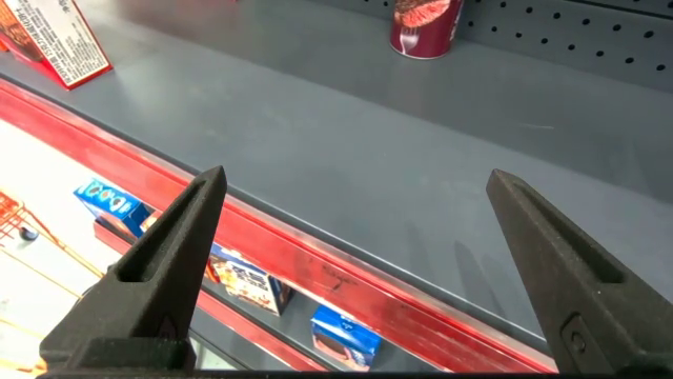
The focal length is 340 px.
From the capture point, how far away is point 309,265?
231 millimetres

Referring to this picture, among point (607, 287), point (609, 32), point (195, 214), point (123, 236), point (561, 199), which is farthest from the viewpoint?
point (123, 236)

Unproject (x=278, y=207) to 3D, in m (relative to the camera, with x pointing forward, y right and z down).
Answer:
(0.241, -0.041, 0.012)

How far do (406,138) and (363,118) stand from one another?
1.65 inches

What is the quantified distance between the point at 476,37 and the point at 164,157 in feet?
1.089

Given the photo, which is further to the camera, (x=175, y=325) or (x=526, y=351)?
(x=526, y=351)

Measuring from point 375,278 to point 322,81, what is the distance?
0.664 ft

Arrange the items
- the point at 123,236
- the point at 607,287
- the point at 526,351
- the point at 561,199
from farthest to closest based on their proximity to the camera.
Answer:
the point at 123,236 → the point at 561,199 → the point at 526,351 → the point at 607,287

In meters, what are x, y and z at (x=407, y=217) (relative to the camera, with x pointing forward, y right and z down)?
(0.237, 0.048, 0.018)

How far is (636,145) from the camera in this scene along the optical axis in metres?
0.281

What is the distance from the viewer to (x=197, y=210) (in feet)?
0.323

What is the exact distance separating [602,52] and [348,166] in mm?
274

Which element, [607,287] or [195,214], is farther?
[195,214]

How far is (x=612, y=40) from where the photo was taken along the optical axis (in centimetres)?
31.5

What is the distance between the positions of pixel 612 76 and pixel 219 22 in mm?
419

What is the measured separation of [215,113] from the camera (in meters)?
0.303

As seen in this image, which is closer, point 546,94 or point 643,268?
point 643,268

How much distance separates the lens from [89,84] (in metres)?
0.333

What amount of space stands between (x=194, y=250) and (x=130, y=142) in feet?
0.784

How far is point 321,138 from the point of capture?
0.283m

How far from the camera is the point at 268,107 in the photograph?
30.8 centimetres

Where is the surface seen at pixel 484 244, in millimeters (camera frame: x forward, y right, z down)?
(225, 95, 35)

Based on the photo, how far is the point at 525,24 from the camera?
341 mm
